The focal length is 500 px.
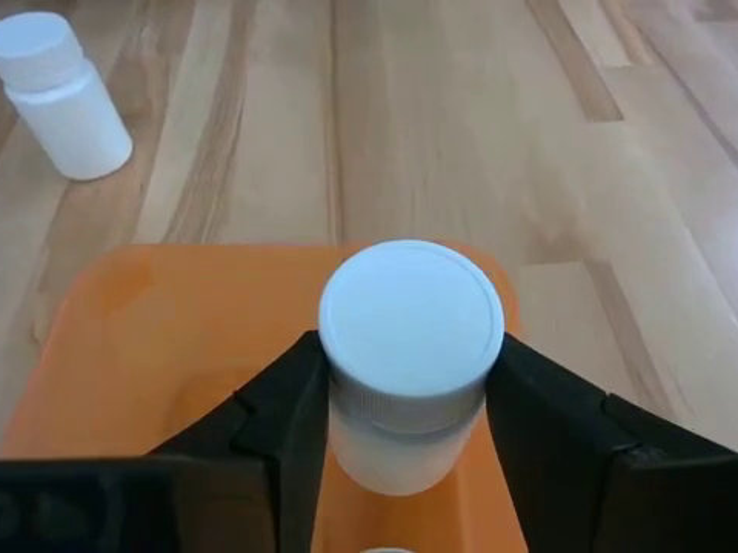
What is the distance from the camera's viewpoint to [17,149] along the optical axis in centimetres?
27.3

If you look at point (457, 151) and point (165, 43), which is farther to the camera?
point (165, 43)

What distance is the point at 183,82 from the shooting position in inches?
12.12

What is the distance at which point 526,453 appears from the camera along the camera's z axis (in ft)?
0.28

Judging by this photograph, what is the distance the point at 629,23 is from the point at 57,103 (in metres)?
0.35

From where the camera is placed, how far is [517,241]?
233mm

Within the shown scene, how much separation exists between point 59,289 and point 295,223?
10.9cm

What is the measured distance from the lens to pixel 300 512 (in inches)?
2.90

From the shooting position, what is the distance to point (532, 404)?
0.08 metres

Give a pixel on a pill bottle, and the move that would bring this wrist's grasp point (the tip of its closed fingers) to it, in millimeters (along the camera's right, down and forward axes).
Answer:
(409,361), offset (-3, -4, -22)

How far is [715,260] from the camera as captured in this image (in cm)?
22.6

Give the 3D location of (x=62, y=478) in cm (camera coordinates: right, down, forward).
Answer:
(-2.0, 1.3, 3.3)

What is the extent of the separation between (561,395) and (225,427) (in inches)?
1.95

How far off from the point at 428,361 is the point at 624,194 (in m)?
0.21

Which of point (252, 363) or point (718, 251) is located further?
point (718, 251)

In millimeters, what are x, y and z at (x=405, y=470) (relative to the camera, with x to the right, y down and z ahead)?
(8, 45, 115)

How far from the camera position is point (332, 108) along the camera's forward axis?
291 mm

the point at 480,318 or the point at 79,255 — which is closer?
the point at 480,318
